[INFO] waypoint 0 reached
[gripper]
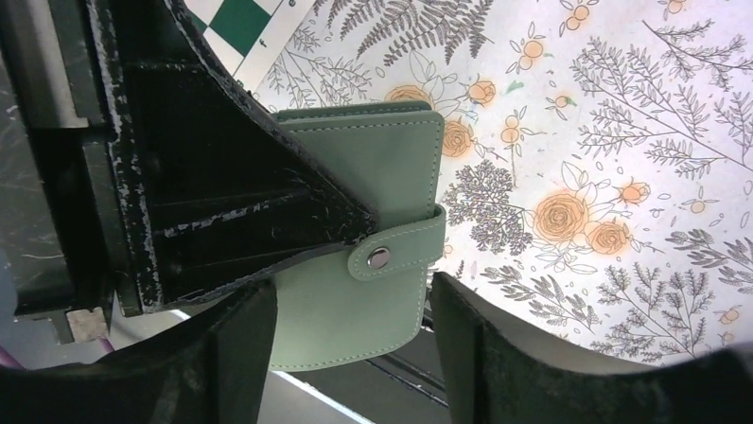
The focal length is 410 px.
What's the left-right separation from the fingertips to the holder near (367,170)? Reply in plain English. About 5 millimetres to the right, I think.
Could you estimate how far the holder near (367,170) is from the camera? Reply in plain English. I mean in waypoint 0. Maybe 144 millimetres.
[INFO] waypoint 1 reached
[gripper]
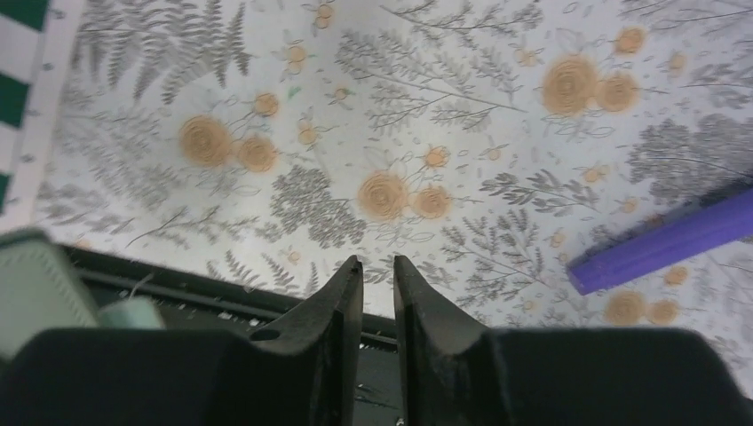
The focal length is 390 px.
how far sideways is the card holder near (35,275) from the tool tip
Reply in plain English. Maybe 109 millimetres to the left.
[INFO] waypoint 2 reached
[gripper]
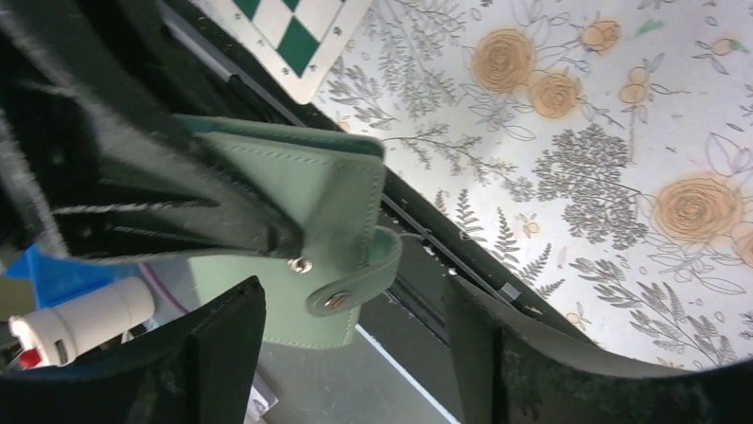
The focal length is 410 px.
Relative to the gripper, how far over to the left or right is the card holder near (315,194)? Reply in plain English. Probably 13 millimetres to the left.
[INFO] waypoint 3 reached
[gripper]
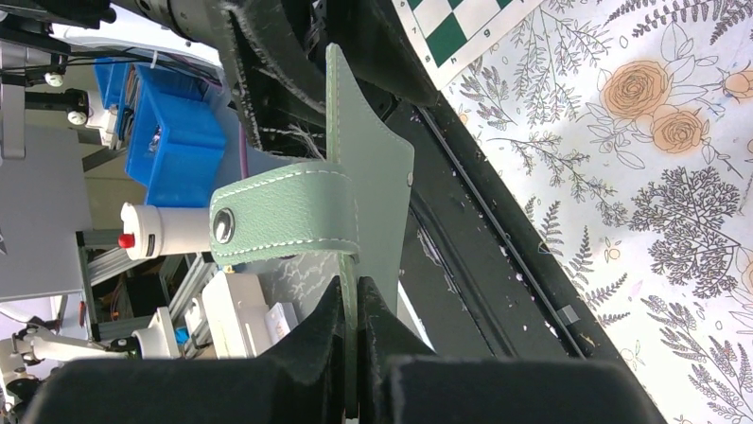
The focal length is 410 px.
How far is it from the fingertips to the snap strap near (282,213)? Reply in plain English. 58 millimetres away.
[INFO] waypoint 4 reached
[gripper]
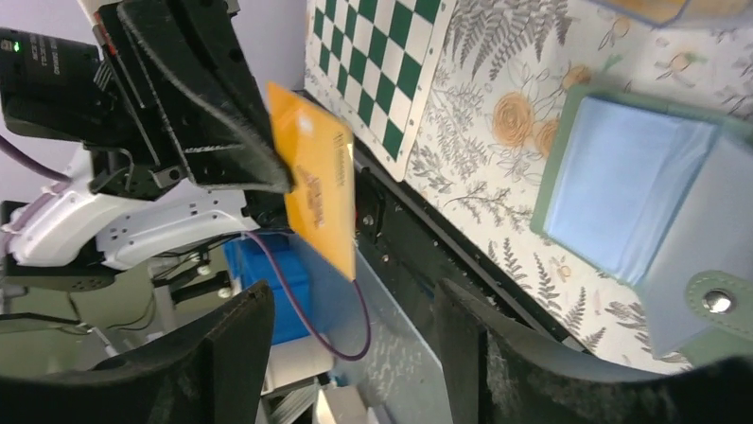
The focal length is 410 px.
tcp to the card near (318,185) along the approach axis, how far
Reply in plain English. 49 millimetres.
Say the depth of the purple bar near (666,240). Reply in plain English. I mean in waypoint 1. 319 millimetres from the camera.
